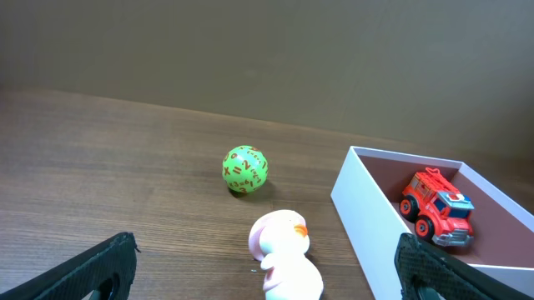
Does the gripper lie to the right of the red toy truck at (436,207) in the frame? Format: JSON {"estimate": false}
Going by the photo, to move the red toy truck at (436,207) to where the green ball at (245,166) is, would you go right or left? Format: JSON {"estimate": "left"}
